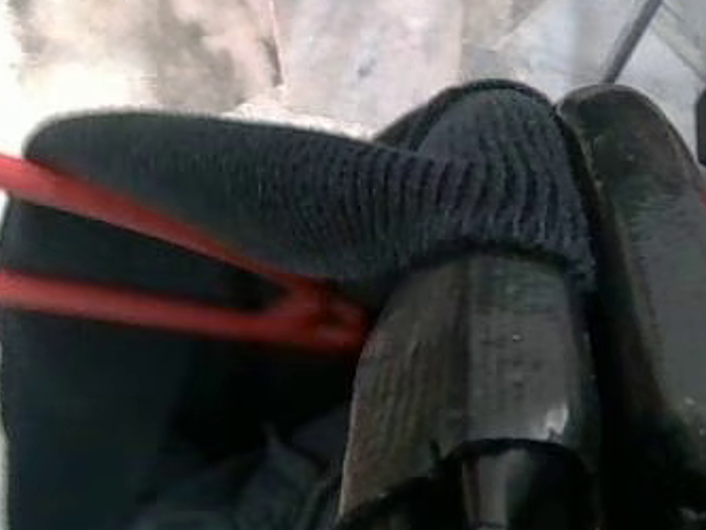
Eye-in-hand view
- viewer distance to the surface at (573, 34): 44.5 inches
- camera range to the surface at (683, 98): 45.5 inches
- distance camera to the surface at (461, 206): 2.5 inches
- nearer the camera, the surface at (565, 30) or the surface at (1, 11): The surface at (1, 11)
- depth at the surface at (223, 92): 37.2 inches
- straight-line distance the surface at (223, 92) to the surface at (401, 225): 35.8 inches
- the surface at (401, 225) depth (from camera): 2.7 inches
